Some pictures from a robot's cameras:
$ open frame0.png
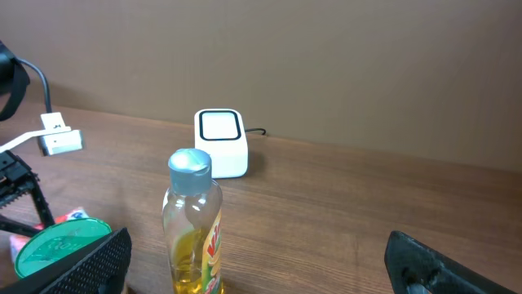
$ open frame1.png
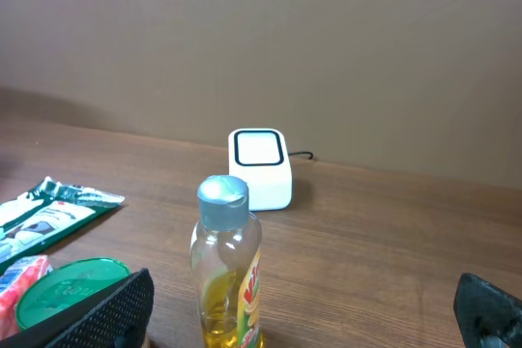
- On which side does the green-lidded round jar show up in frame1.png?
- left
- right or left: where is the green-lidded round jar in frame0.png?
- left
